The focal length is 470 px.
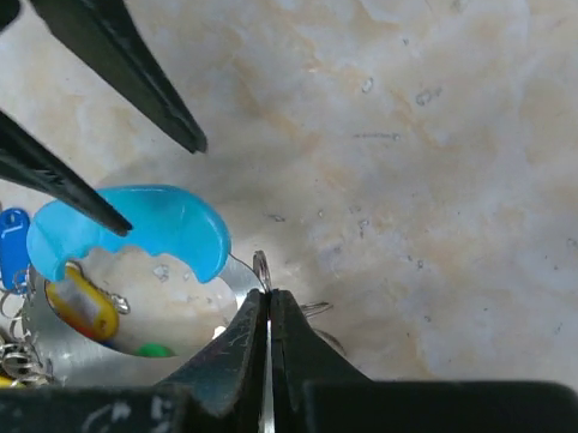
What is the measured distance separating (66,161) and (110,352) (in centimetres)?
10.4

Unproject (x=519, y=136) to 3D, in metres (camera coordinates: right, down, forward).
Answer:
(0.088, -0.031, 0.181)

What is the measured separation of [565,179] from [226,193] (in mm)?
140

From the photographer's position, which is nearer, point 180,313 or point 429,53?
point 429,53

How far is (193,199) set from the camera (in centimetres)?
16.4

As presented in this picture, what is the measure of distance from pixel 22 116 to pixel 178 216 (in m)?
0.158

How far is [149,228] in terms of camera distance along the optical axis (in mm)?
171

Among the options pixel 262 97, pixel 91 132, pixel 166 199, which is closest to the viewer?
pixel 166 199

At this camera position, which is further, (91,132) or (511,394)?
(91,132)

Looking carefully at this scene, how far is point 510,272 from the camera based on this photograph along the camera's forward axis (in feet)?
0.590

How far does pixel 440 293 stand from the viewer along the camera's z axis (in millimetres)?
188

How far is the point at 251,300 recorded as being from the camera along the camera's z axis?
130 millimetres

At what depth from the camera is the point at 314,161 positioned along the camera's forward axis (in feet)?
0.678

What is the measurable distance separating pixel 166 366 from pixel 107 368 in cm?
3.2

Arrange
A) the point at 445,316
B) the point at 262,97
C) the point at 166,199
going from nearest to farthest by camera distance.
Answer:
1. the point at 166,199
2. the point at 445,316
3. the point at 262,97

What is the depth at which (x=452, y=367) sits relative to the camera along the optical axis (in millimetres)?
185

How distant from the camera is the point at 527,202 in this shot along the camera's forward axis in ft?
0.588

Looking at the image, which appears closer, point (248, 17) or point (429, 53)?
point (429, 53)

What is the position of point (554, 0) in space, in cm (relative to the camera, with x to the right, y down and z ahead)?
(10.0, -8.1, 17.9)

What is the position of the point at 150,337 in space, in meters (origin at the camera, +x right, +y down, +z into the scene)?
(-0.069, 0.060, 0.230)

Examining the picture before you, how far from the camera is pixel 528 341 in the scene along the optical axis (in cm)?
17.7

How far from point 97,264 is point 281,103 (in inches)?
4.93

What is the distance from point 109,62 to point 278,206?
0.310 ft
